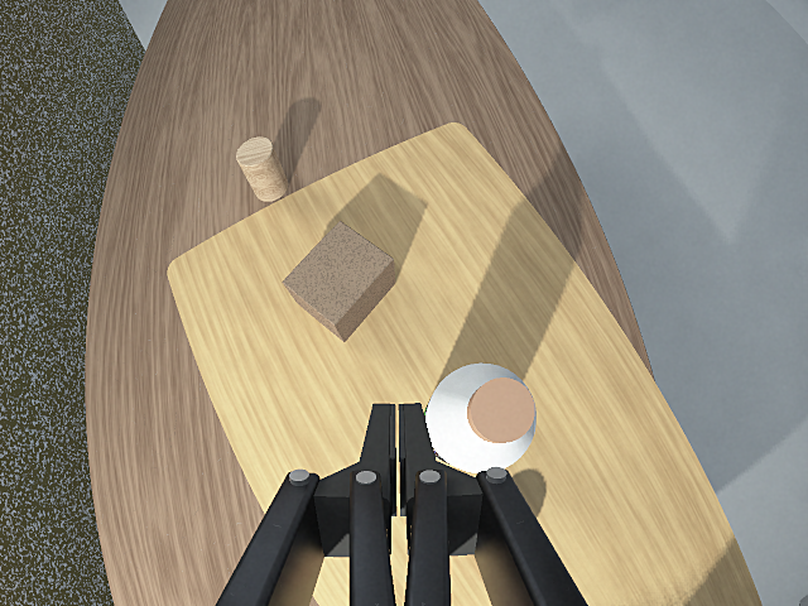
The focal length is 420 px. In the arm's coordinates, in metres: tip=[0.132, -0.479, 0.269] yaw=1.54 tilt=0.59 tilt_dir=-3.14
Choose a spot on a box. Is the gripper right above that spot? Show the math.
Box: at (341, 280)
Going straight down, the gripper lands at: (403, 439)
Gap right in the image ≈ -0.047 m
Gap up in the image ≈ 0.123 m
Image right, in the arm's axes = (cos(yaw), sin(yaw)) = (cos(1.54), sin(1.54)) = (0.031, 1.000)
Image up, in the arm's axes = (-sin(yaw), cos(yaw)) = (-1.000, 0.031)
Move = gap right * image right + gap up * image up = -0.047 * (0.031, 1.000) + 0.123 * (-1.000, 0.031) = (-0.124, -0.043) m
Target = tip + move = (0.132, -0.479) + (-0.124, -0.043) = (0.008, -0.522) m
Distance to move = sqrt((-0.124)^2 + (-0.043)^2) = 0.131 m
Lined up (within 0.02 m)? 0.131 >= 0.02, so no
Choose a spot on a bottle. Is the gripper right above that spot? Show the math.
Bottle: at (487, 415)
Going straight down, the gripper lands at: (403, 439)
Gap right in the image ≈ 0.040 m
Gap up in the image ≈ 0.007 m
Image right, in the arm's axes = (cos(yaw), sin(yaw)) = (cos(1.54), sin(1.54)) = (0.031, 1.000)
Image up, in the arm's axes = (-sin(yaw), cos(yaw)) = (-1.000, 0.031)
Move = gap right * image right + gap up * image up = 0.040 * (0.031, 1.000) + 0.007 * (-1.000, 0.031) = (-0.006, 0.040) m
Target = tip + move = (0.132, -0.479) + (-0.006, 0.040) = (0.126, -0.439) m
Distance to move = sqrt((-0.006)^2 + 0.040^2) = 0.040 m
Lined up (within 0.02 m)? 0.040 >= 0.02, so no
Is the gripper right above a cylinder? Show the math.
Cylinder: at (263, 168)
Going straight down, the gripper lands at: (403, 439)
Gap right in the image ≈ -0.130 m
Gap up in the image ≈ 0.241 m
Image right, in the arm's axes = (cos(yaw), sin(yaw)) = (cos(1.54), sin(1.54)) = (0.031, 1.000)
Image up, in the arm's axes = (-sin(yaw), cos(yaw)) = (-1.000, 0.031)
Move = gap right * image right + gap up * image up = -0.130 * (0.031, 1.000) + 0.241 * (-1.000, 0.031) = (-0.245, -0.123) m
Target = tip + move = (0.132, -0.479) + (-0.245, -0.123) = (-0.113, -0.602) m
Distance to move = sqrt((-0.245)^2 + (-0.123)^2) = 0.274 m
Lined up (within 0.02 m)? 0.274 >= 0.02, so no
